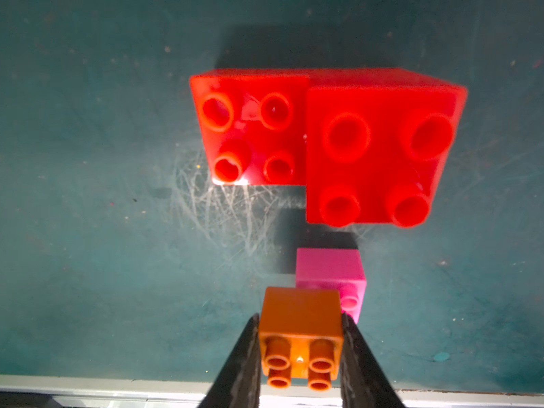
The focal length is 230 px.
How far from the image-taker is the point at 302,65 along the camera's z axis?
0.074 m

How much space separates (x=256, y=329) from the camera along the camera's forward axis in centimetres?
8.6

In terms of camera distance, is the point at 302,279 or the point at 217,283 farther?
the point at 217,283

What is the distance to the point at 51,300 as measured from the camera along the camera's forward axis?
16.4 centimetres

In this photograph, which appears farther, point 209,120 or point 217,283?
point 217,283

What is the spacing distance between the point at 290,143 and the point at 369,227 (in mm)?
62

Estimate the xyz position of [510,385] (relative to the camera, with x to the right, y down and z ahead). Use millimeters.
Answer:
(190, 136, 166)

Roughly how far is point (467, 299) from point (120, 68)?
0.193 meters

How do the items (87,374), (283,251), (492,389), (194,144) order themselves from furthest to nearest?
(87,374) → (492,389) → (283,251) → (194,144)

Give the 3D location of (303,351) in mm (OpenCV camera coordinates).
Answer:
(12, 50, 84)

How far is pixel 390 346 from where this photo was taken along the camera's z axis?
154mm

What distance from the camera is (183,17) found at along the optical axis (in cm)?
7.3

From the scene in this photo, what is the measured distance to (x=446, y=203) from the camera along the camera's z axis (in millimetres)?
93

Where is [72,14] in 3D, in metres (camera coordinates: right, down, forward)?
(-0.062, -0.055, 0.077)

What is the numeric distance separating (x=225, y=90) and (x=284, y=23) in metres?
0.029

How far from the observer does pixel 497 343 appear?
140mm

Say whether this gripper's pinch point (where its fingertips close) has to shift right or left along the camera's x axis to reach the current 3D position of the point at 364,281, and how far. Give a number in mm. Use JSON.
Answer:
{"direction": "right", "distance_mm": 30}

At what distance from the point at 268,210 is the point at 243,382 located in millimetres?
60

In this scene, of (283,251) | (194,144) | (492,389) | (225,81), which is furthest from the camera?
(492,389)

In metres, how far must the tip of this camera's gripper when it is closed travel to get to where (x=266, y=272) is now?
0.038

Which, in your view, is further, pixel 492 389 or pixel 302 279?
pixel 492 389

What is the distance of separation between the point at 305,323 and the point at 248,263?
1.99 inches

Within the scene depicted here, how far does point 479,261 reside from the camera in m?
0.107

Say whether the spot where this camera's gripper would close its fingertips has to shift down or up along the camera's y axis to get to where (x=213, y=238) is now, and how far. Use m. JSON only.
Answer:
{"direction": "up", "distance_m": 0.033}

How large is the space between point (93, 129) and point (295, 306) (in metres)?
0.102

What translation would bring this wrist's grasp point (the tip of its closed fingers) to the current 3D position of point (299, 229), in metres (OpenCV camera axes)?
(0.003, -0.038, 0.014)

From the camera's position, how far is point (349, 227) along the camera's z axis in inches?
4.17
